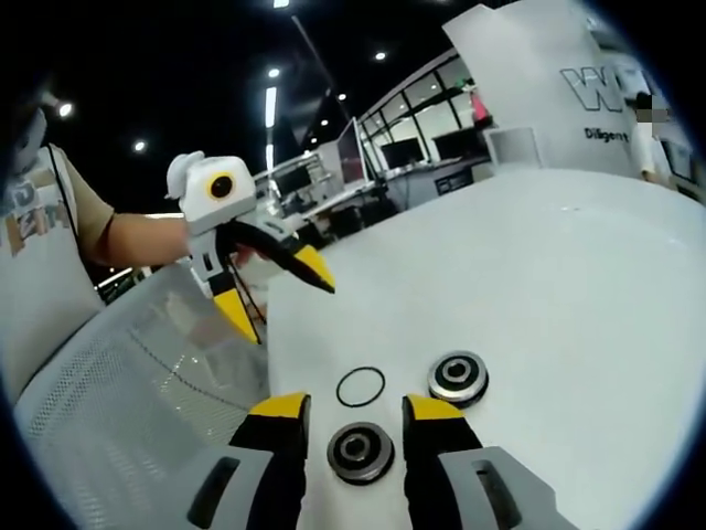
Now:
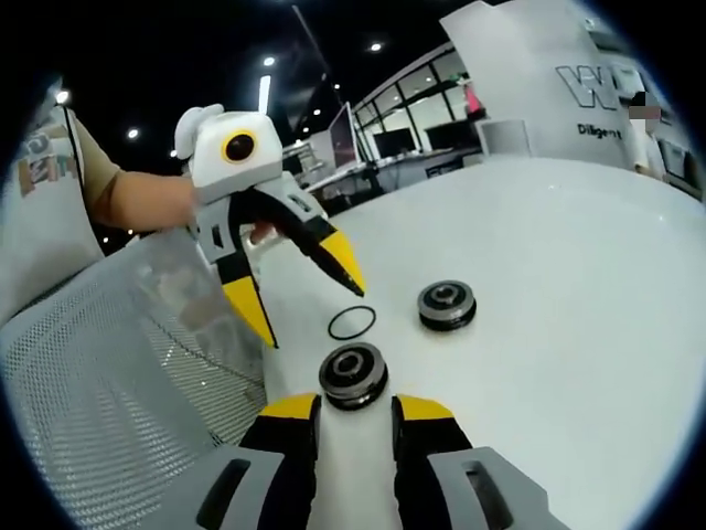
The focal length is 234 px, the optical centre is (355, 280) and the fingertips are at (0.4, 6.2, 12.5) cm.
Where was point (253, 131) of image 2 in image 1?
[231, 173]
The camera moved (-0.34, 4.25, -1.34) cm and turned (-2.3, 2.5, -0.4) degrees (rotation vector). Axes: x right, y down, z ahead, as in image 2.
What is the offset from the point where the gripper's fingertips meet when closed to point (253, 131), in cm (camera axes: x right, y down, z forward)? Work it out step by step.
In image 1: (231, 173)
Lens distortion: too large to triangulate
Depth ≈ 13.8 cm
Right of the camera ≈ -7.8 cm
Down from the camera ≈ -11.3 cm
From the fingertips = (right, down, depth) − fingertips = (-7.8, -11.3, 13.8) − (0.4, 6.2, 12.5) = (-8.2, -17.5, 1.3) cm
Between the fingers? no
